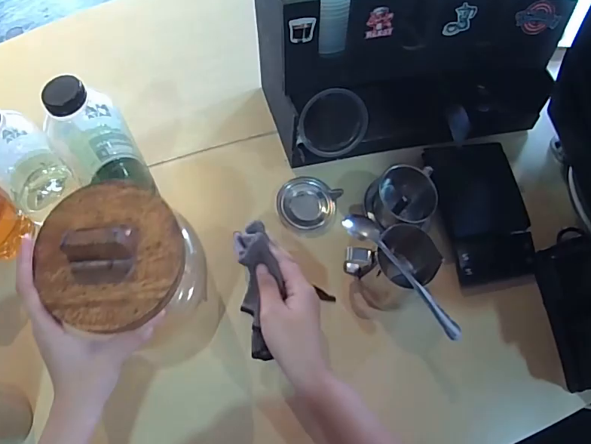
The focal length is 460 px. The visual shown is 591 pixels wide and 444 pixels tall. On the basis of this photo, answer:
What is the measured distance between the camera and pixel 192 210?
591 mm

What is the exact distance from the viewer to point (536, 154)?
2.150 ft

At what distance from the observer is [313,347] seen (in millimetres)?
444

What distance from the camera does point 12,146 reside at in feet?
1.53

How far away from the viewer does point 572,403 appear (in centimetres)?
53.2

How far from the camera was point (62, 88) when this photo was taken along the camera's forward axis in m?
0.37

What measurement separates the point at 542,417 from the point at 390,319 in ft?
0.86

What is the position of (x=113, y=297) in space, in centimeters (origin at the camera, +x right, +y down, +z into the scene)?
(-13.3, 5.5, 31.9)

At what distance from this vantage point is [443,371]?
1.711ft

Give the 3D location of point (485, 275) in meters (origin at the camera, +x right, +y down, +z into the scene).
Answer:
(0.257, 0.059, 0.579)

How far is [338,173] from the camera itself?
61.0cm

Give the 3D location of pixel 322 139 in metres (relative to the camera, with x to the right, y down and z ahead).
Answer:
(0.039, -0.109, 0.611)

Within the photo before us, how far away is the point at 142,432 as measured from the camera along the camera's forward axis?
0.46 meters
